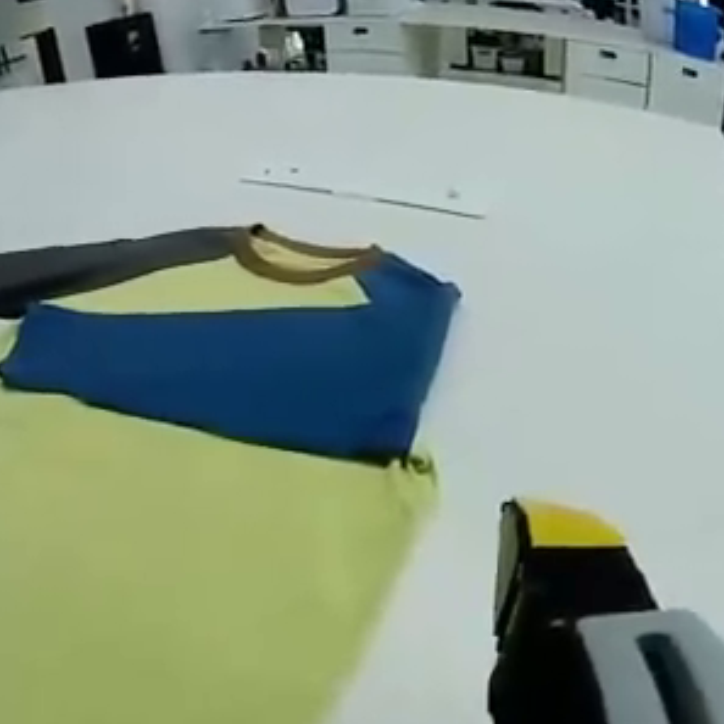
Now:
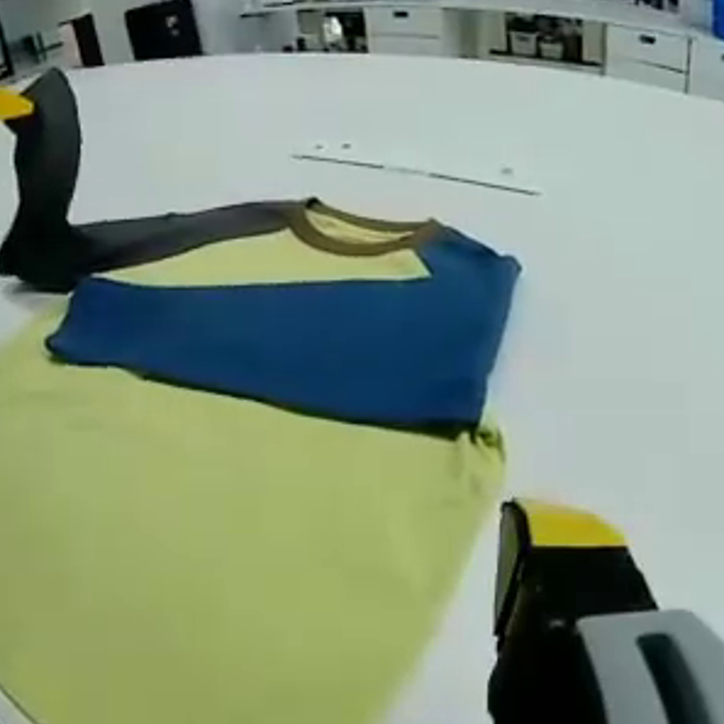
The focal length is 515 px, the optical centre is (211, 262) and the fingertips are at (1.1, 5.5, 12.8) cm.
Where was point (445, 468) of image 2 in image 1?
[376, 495]
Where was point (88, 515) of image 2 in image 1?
[38, 538]
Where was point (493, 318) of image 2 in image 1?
[429, 346]
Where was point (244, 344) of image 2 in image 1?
[187, 372]
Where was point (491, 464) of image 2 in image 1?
[422, 490]
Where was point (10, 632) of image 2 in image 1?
out of view
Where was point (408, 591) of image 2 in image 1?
[340, 615]
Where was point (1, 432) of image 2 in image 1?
out of view
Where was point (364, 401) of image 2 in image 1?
[299, 428]
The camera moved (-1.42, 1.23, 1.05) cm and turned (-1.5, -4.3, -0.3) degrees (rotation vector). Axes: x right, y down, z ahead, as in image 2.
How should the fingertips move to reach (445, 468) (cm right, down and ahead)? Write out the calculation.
Same point in image 1: (376, 495)
Lens distortion: too large to triangulate
Estimated depth ≈ 23.1 cm
Right of the camera ≈ 12.0 cm
Down from the camera ≈ 10.6 cm
From the fingertips = (right, down, depth) - fingertips = (12.0, 10.6, 23.1) - (1.1, 5.5, 12.8) = (10.9, 5.1, 10.3) cm
Would the fingertips close on that exact spot? no
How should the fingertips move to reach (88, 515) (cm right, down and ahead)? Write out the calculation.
Same point in image 1: (38, 538)
Lens distortion: too large to triangulate
Estimated depth ≈ 25.0 cm
Right of the camera ≈ -6.6 cm
Down from the camera ≈ 13.7 cm
From the fingertips = (right, down, depth) - fingertips = (-6.6, 13.7, 25.0) - (1.1, 5.5, 12.8) = (-7.7, 8.2, 12.2) cm
Would the fingertips close on that exact spot? no
